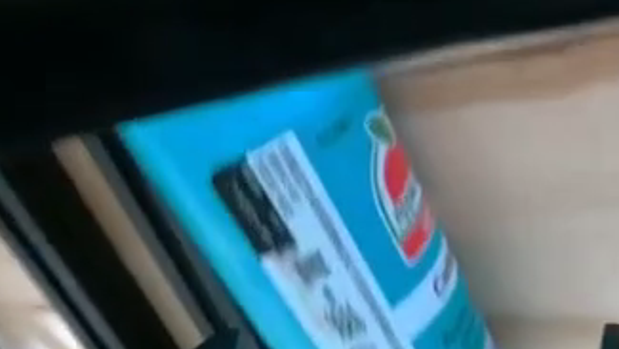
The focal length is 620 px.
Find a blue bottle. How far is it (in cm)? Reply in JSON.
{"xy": [277, 164], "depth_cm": 10.3}
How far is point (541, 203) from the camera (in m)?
0.144
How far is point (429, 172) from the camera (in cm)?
14.8
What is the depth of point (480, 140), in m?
0.139
